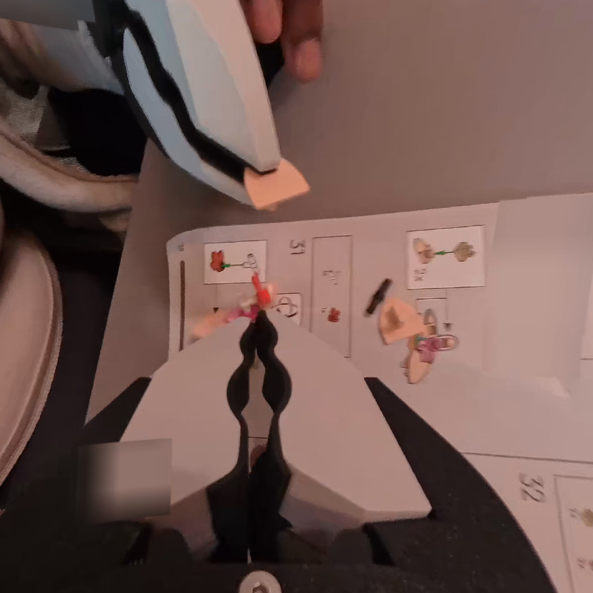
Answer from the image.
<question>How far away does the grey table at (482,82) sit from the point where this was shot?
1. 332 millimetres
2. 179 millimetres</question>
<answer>2</answer>
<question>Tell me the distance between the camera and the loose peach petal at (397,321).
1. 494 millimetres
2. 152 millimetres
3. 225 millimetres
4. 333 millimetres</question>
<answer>2</answer>
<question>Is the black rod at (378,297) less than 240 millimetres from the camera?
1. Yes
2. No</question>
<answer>1</answer>
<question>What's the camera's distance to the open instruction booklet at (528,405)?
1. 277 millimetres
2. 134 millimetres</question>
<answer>2</answer>
